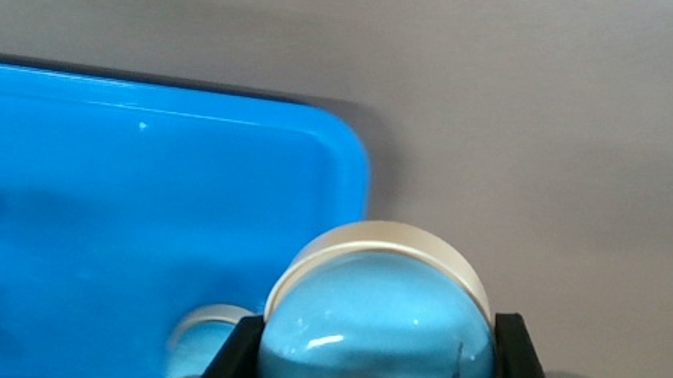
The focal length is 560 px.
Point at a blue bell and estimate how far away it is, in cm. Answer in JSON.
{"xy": [378, 371], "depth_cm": 11.7}
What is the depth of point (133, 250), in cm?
33.9
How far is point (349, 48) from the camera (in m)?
0.308
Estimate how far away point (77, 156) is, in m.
0.320
